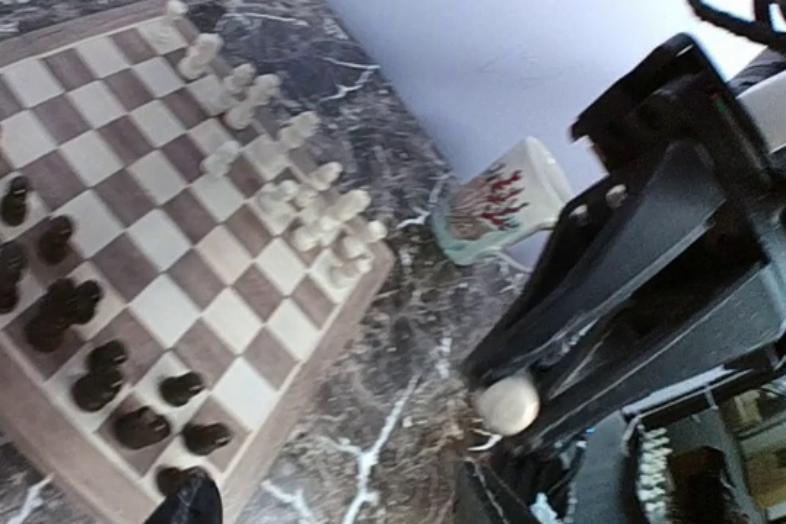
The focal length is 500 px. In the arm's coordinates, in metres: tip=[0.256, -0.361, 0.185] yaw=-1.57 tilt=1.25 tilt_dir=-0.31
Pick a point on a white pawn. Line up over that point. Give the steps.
White pawn: pixel (204, 48)
Where the gripper would land: (107, 523)
Error right in the picture ≈ -0.026 m (measured parallel to the ground, though from here the point appears right of the landing spot)
Error up in the picture ≈ 0.286 m
Picture right, in the arm's axes = (cos(yaw), sin(yaw)) = (cos(-1.57), sin(-1.57)) = (0.001, -1.000)
Picture up, in the arm's axes = (-sin(yaw), cos(yaw)) = (1.000, 0.001)
Move = error right × picture right + error up × picture up = -0.026 × (0.001, -1.000) + 0.286 × (1.000, 0.001) = (0.286, 0.026) m
New position = tip + move = (0.256, -0.361) + (0.286, 0.026) = (0.542, -0.335) m
Distance to move = √(0.286² + 0.026²) = 0.287 m
Lined up to begin with (within 0.02 m)? 0.287 ≥ 0.02, so no
